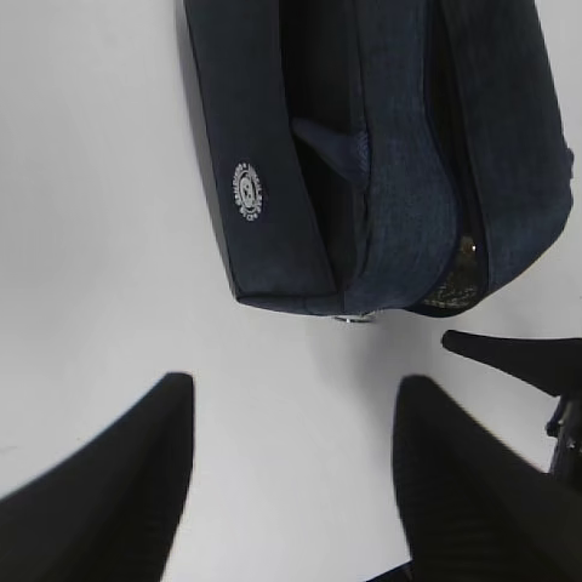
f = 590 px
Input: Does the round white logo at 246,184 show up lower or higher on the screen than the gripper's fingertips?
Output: Higher.
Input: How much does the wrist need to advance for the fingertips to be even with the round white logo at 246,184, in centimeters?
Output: 21.3 cm.
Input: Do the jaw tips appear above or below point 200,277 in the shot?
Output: Below.
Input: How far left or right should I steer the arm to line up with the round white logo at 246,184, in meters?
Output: Left: 0.026 m.
